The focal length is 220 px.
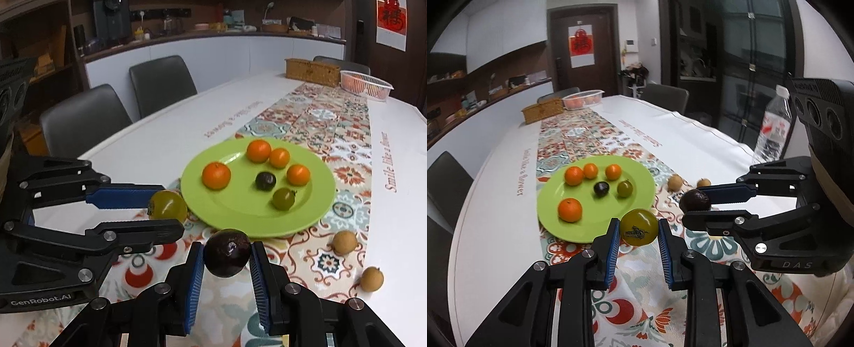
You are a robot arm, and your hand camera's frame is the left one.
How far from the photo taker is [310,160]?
31.9 centimetres

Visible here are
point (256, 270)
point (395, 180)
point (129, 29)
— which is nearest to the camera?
point (256, 270)

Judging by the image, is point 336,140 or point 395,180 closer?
point 395,180

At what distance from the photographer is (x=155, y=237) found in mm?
118

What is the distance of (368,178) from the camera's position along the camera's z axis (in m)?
0.30

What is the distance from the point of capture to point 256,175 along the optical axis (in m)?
0.32

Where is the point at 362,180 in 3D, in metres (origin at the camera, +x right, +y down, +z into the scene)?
(0.246, 0.007, 0.297)

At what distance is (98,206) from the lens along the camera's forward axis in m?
0.14

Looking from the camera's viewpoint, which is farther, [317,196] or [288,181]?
[288,181]

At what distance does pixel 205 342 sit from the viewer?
0.15 meters

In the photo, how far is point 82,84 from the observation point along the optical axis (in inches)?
34.62

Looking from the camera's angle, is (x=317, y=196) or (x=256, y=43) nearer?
(x=317, y=196)

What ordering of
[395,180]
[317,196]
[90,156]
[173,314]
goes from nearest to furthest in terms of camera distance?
1. [173,314]
2. [317,196]
3. [395,180]
4. [90,156]

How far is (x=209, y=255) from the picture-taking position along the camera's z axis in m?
0.11

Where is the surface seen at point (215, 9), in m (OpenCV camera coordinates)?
(-0.012, -1.768, 1.832)

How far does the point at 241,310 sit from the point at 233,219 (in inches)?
4.08

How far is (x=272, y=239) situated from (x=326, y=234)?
68 millimetres

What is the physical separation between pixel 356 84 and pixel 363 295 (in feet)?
2.91

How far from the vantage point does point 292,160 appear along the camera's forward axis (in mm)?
335

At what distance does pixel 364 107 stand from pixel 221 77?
1234 millimetres

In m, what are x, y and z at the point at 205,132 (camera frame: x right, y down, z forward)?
(-0.017, -0.092, 0.478)

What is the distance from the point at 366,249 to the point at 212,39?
5.322ft

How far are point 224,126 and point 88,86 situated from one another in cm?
78.0
